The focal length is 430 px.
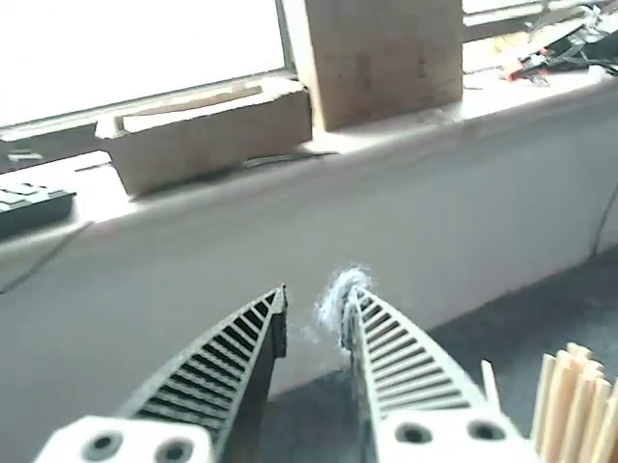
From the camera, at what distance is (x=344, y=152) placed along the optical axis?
0.41m

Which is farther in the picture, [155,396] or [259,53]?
[259,53]

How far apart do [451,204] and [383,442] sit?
472 millimetres

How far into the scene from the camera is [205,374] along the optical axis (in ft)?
0.31

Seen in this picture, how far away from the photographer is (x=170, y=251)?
39.4 cm

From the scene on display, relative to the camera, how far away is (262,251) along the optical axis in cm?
43.4

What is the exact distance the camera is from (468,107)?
487 mm

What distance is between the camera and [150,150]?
36.3 centimetres

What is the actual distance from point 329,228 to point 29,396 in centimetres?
32.6

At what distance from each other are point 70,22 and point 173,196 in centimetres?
33.6

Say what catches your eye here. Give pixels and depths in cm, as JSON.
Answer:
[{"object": "brown box", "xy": [377, 58], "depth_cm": 46.4}, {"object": "pale wall", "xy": [194, 280], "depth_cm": 41.8}]

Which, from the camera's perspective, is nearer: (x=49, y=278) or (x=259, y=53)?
(x=49, y=278)

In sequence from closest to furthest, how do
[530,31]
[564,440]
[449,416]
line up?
[449,416], [564,440], [530,31]

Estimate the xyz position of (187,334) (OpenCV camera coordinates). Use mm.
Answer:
(-122, 103, 440)

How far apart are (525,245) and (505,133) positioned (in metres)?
0.17

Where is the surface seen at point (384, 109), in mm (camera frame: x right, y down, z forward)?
(85, -138, 490)

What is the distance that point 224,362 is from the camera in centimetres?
10.1

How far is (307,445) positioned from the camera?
1.488ft
